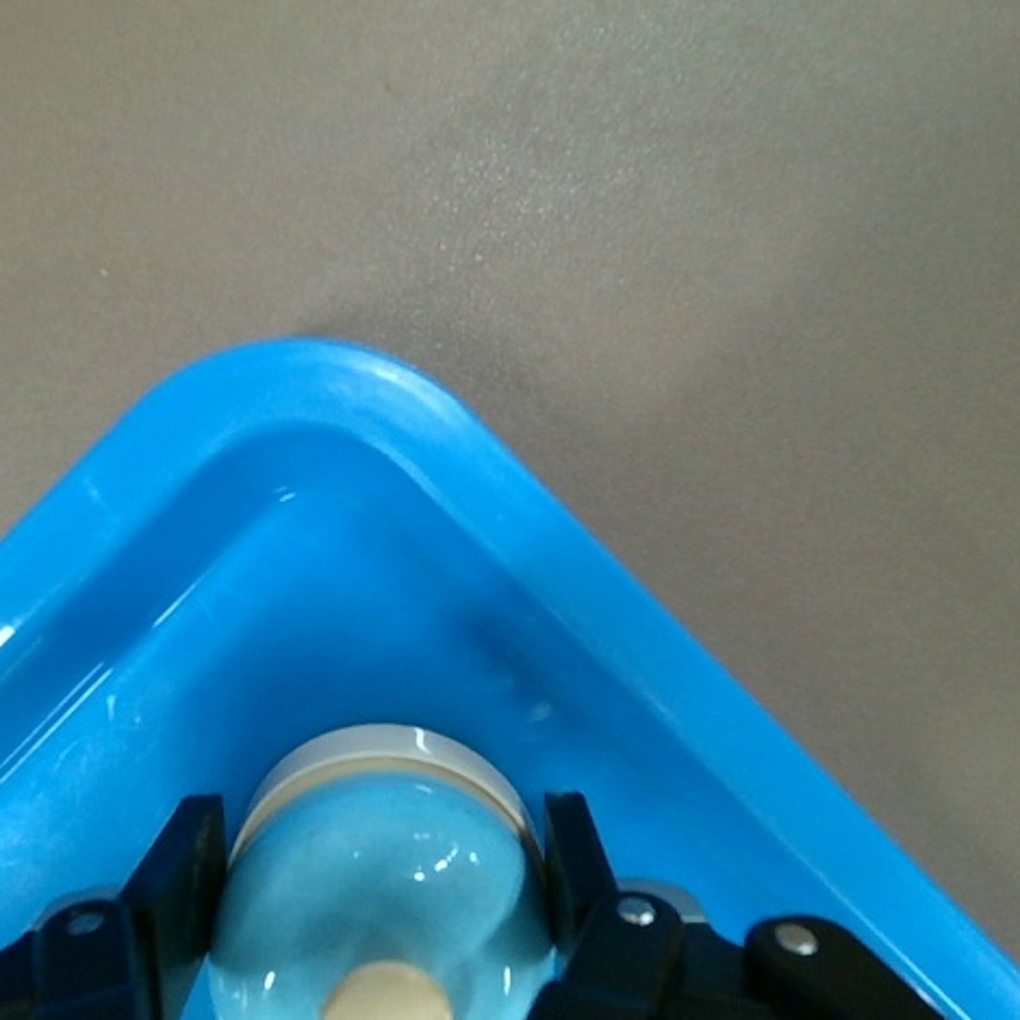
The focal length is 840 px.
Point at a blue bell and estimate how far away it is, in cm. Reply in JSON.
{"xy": [365, 890], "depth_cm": 12.4}
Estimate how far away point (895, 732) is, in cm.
17.5
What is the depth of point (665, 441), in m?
0.168
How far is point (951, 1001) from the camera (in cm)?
14.5
